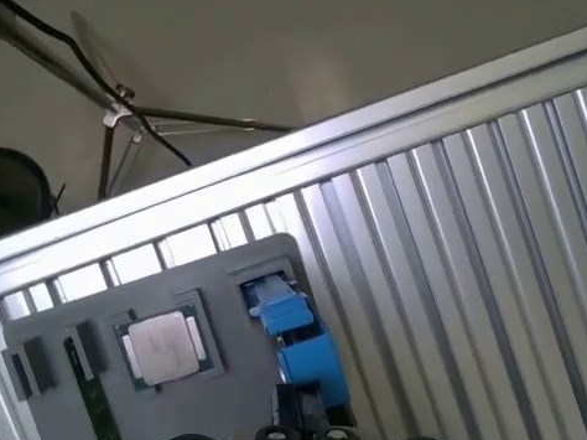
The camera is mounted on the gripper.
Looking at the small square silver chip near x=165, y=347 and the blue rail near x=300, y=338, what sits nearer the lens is the blue rail.
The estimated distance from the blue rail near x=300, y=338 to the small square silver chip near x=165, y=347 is 15.0 cm.
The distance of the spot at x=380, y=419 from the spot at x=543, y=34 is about 115.9 cm.
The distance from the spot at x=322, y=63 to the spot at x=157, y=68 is 38.0 cm.
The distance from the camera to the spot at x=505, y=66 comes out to 34.9 cm.
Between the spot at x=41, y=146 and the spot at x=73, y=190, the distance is 12.6 cm.
